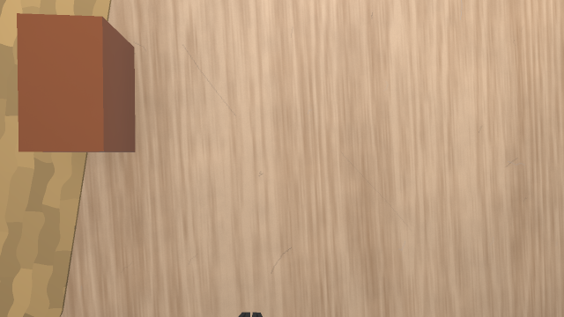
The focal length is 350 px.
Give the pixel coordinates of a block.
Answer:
(74,85)

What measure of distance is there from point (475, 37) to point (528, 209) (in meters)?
0.15

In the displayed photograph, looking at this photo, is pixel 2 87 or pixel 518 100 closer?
pixel 2 87

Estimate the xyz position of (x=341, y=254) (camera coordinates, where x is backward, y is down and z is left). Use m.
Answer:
(-0.291, 0.078, -0.049)

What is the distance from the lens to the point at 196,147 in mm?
278

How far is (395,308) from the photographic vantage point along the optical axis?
11.68 inches

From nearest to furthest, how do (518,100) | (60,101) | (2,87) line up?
(60,101) → (2,87) → (518,100)

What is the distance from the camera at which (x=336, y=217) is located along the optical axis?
290 mm

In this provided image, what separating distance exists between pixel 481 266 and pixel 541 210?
0.07 m

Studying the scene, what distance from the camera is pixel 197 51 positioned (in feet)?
0.91

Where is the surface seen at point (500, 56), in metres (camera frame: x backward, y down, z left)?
(-0.304, -0.087, -0.187)

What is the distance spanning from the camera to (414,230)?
0.30m

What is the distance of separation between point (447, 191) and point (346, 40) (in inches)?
6.00

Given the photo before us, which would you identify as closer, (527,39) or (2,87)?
(2,87)

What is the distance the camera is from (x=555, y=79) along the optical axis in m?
0.31

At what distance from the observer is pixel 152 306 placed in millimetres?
276

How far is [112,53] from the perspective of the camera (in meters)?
0.22

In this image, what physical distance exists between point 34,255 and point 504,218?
379 millimetres
